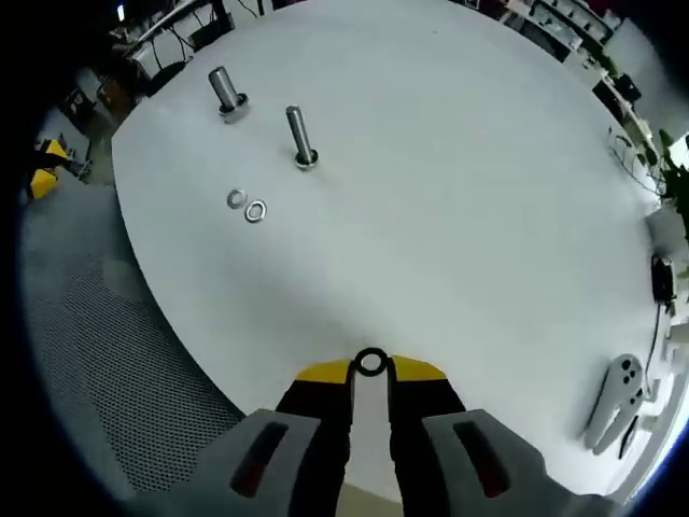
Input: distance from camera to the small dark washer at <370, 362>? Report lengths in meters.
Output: Around 0.132 meters
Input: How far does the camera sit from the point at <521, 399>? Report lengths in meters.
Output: Around 0.138 meters
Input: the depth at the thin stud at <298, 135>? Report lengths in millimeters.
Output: Around 140 millimeters
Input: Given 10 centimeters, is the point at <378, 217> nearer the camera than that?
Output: No
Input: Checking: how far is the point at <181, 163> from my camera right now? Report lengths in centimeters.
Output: Around 18.2 centimeters
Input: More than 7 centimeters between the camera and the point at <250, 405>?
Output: Yes
